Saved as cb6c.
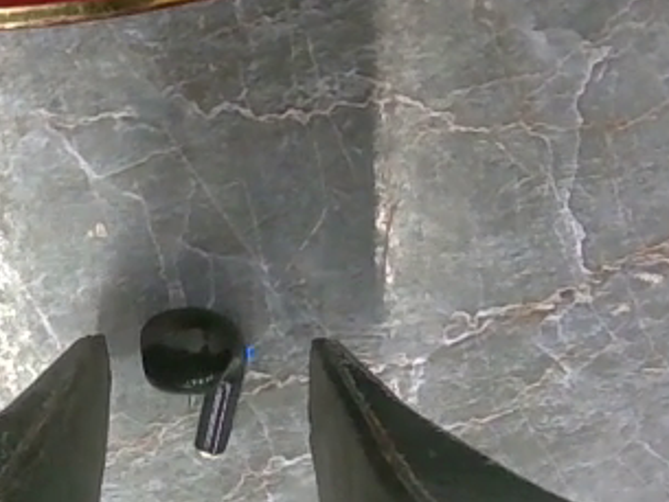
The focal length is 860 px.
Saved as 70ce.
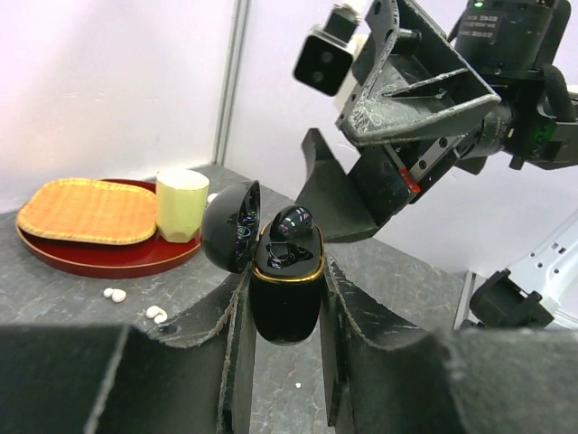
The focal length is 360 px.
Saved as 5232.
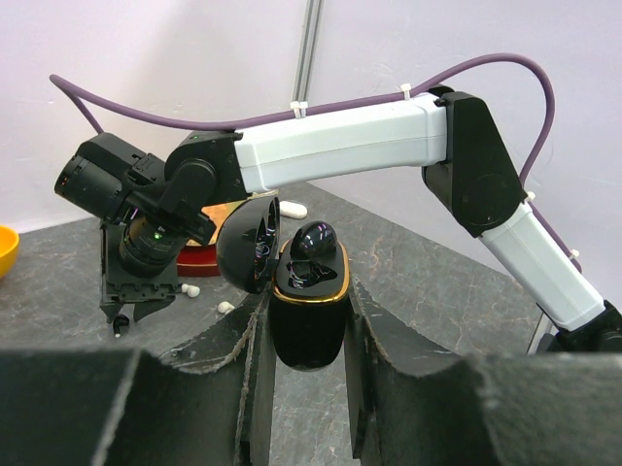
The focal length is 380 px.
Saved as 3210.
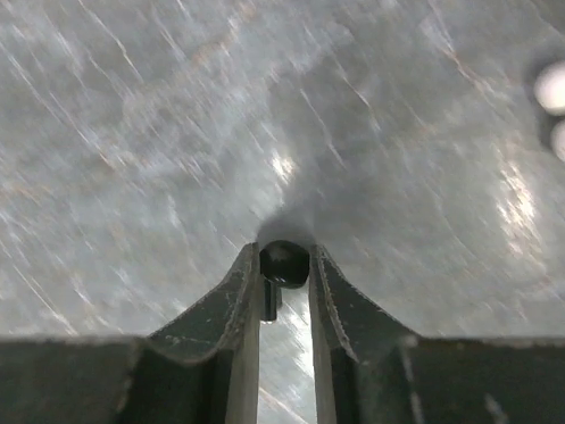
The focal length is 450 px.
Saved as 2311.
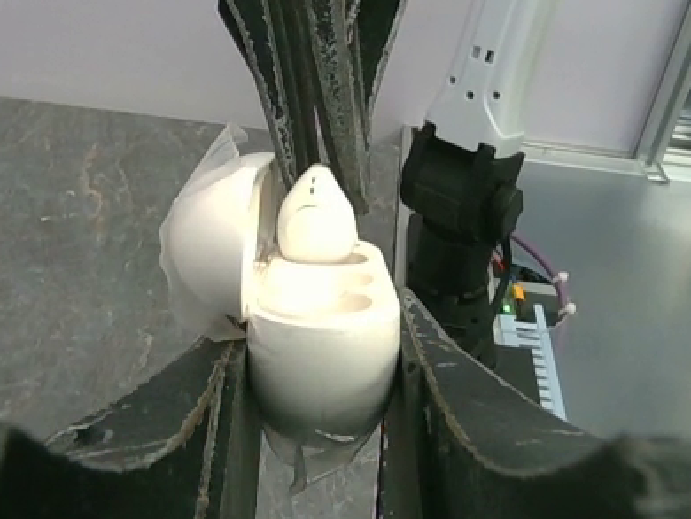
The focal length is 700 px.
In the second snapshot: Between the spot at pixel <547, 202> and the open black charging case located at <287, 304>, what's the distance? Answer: 0.756 meters
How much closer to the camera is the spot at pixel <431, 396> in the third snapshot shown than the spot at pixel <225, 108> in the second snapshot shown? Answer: 0.931 meters
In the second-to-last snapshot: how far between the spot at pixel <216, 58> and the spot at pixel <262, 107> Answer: 0.022 meters
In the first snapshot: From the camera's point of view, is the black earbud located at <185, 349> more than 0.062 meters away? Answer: yes
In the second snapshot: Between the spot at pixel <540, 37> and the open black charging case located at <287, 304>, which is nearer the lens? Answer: the open black charging case located at <287, 304>
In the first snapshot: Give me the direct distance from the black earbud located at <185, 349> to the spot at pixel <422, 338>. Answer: 0.043 meters
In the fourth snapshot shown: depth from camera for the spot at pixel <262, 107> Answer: 0.144 meters
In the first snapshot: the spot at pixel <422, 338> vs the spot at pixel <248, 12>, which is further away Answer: the spot at pixel <422, 338>
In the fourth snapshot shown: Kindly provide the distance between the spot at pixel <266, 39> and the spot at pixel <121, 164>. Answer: 0.069 meters
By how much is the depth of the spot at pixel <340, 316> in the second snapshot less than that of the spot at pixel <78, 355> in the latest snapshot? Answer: 0.417 meters
